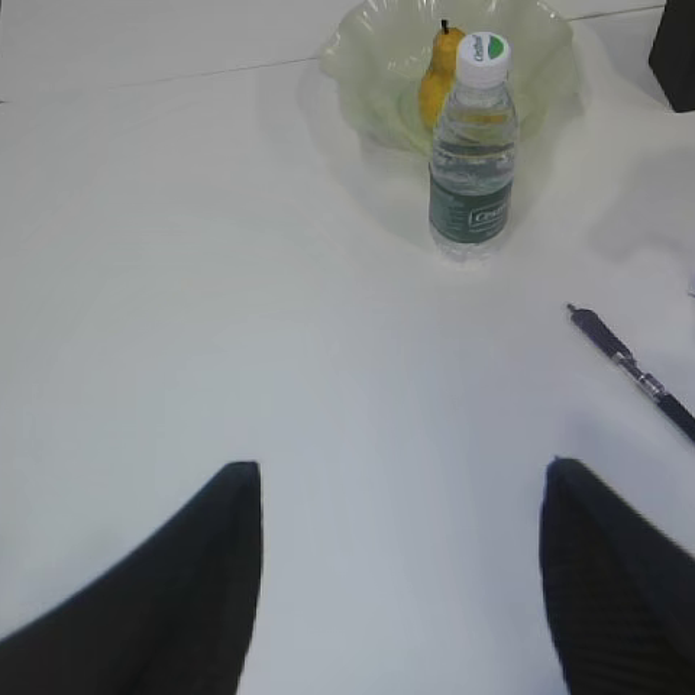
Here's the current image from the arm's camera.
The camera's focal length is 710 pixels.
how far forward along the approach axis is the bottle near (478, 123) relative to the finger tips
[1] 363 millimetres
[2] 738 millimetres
1
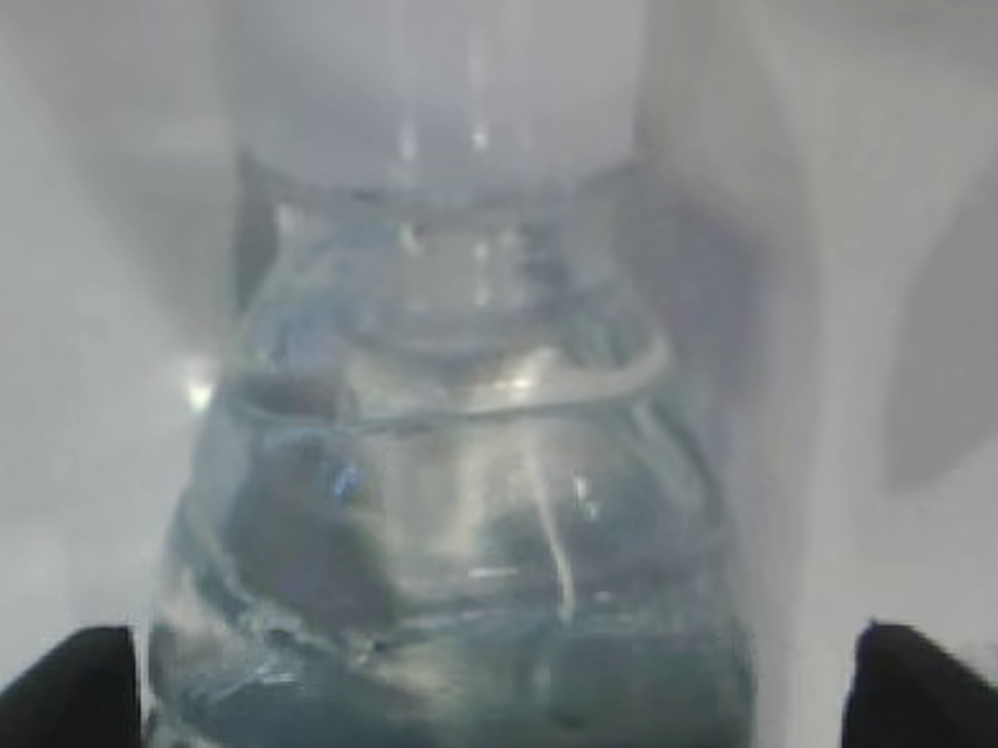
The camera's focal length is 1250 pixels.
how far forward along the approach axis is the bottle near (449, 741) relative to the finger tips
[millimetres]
6 millimetres.
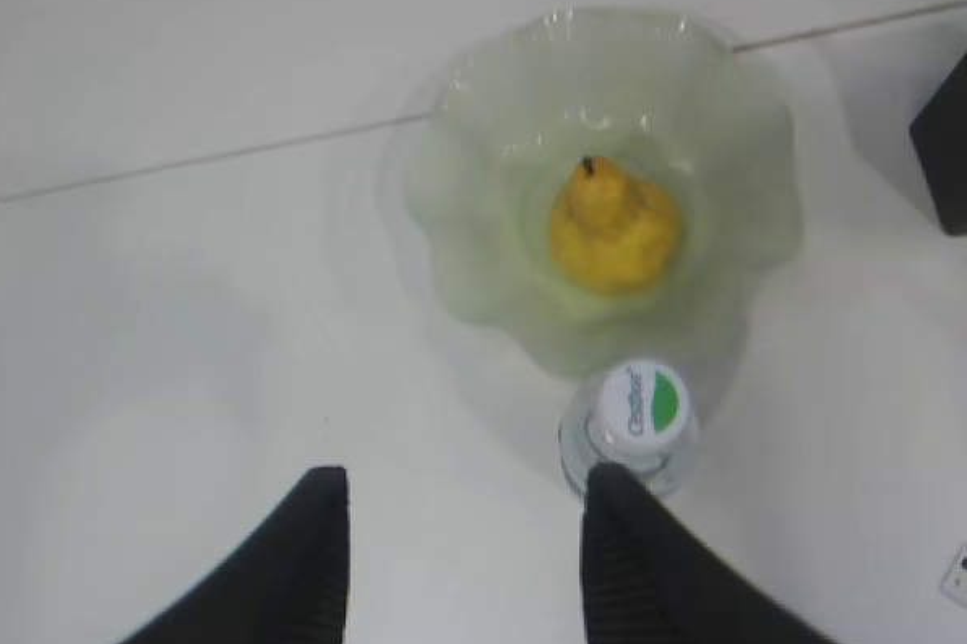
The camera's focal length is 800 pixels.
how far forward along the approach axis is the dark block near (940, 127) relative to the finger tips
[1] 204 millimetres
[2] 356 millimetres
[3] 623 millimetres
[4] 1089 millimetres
2
